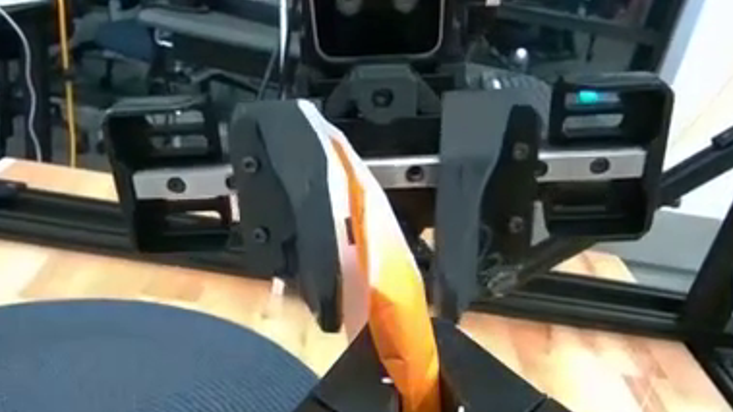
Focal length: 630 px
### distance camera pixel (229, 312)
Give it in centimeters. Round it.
Approx. 53 centimeters.

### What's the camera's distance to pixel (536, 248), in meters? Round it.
Approx. 0.22 meters.

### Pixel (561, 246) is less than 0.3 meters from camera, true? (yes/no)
Yes.

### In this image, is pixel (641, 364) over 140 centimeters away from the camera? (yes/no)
No.

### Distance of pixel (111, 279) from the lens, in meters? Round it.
Approx. 0.54 meters.

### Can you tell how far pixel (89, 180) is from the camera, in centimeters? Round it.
Approx. 69 centimeters.

